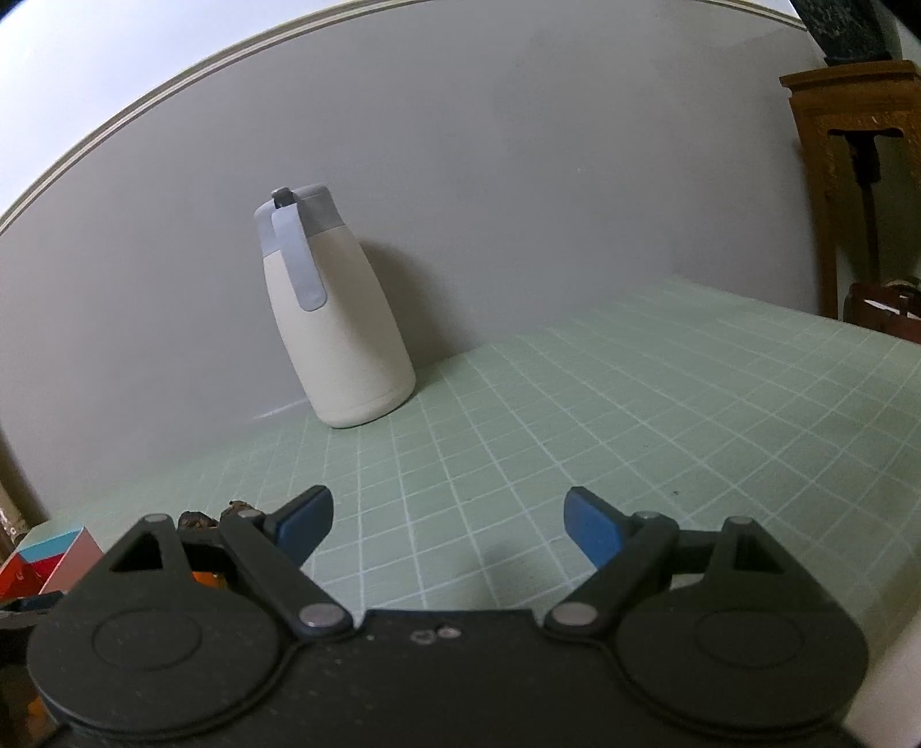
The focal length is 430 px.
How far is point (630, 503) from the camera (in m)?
0.226
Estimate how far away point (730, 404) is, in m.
0.264
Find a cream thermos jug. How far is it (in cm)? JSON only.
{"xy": [337, 325], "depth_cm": 42.2}
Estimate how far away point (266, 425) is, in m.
0.576
